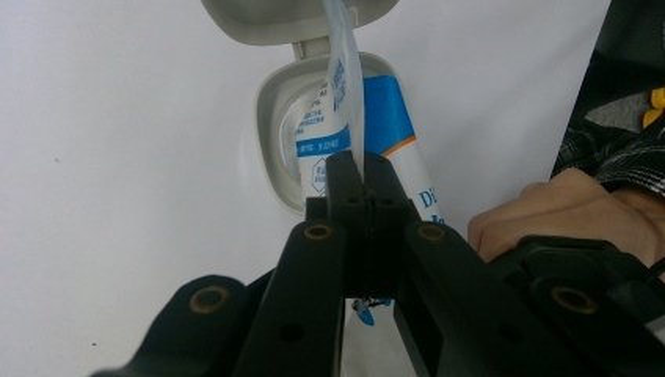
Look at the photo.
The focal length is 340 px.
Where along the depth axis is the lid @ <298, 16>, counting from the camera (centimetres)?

Roughly 14.5 centimetres.

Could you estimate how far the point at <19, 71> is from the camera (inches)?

Maybe 10.0 inches.

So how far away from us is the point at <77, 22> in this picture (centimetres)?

It's 25.3 centimetres away.

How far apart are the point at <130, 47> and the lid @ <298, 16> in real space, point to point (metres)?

It's about 0.179 metres.

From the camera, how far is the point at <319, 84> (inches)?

Somewhere near 6.9 inches.

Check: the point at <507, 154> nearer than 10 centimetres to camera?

No.

